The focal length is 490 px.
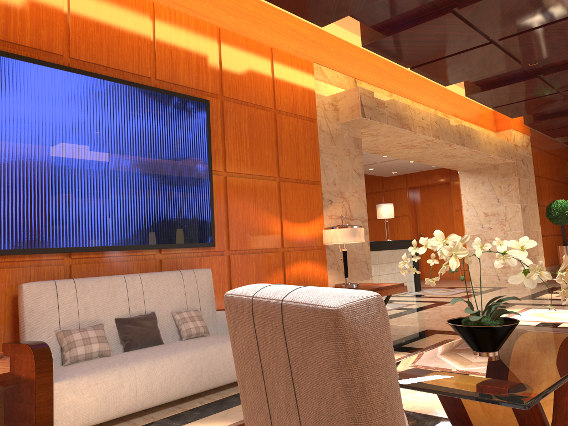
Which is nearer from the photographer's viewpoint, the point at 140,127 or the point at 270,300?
the point at 270,300

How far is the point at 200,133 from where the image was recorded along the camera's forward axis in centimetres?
476

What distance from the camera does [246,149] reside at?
5265 mm

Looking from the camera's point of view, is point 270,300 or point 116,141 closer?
point 270,300

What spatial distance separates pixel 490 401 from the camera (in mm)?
1709

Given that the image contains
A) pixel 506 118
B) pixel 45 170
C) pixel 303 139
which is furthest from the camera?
pixel 506 118

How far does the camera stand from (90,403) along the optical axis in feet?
9.78

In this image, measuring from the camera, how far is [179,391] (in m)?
3.45

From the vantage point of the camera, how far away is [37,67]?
145 inches

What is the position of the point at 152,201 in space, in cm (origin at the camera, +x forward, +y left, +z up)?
(427, 114, -7)

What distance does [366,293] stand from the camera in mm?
905

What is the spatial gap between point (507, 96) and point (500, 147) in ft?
9.22

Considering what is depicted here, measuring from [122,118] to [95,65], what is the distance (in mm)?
494

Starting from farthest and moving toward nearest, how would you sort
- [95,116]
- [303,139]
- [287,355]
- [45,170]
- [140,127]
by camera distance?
1. [303,139]
2. [140,127]
3. [95,116]
4. [45,170]
5. [287,355]

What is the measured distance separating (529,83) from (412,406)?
572cm

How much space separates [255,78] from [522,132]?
8.47 m

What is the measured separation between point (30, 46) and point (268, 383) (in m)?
3.56

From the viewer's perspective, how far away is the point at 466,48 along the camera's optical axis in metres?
5.76

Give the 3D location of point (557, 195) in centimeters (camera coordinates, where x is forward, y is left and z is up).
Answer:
(1450, -806, -6)

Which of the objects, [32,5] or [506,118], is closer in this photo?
[32,5]

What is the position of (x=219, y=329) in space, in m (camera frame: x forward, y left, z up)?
(4.27, 0.56, -1.18)

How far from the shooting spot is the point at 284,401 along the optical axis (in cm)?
106

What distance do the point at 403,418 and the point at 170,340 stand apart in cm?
329
